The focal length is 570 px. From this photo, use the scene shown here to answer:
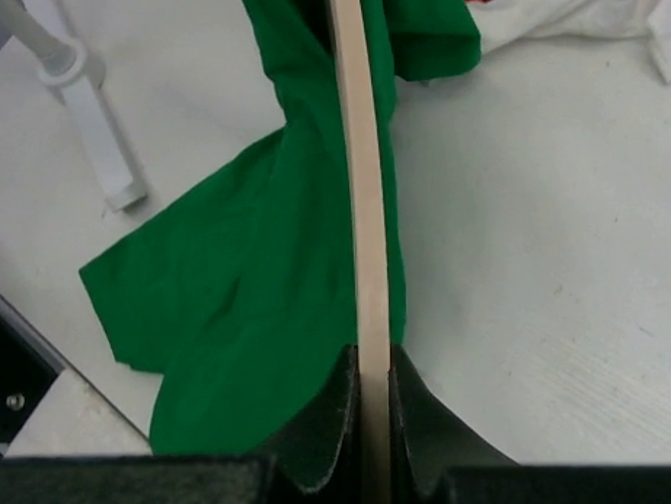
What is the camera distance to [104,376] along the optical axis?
1.589 feet

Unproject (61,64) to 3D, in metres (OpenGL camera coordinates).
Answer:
(-0.261, 0.179, -0.575)

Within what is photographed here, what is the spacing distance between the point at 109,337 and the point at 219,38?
0.297 meters

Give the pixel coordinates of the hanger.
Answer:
(360, 137)

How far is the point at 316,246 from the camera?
0.436 metres

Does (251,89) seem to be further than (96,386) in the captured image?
Yes

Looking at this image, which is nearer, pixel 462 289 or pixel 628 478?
pixel 628 478

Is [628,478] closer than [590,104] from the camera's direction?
Yes

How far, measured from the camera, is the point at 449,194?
44.0 centimetres

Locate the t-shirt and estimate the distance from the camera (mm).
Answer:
[255,283], 456 mm

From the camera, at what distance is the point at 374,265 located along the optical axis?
5.01 inches

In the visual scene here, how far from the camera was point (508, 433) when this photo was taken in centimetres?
36.9

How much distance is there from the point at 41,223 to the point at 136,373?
0.626 feet

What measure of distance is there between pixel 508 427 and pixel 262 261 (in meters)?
0.221

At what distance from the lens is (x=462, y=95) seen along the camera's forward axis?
1.523ft

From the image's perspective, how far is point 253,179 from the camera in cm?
49.8

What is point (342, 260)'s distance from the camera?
1.397ft

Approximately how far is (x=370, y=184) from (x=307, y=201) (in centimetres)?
30.9

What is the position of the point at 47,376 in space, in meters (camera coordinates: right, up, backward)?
(-0.240, -0.105, -0.493)
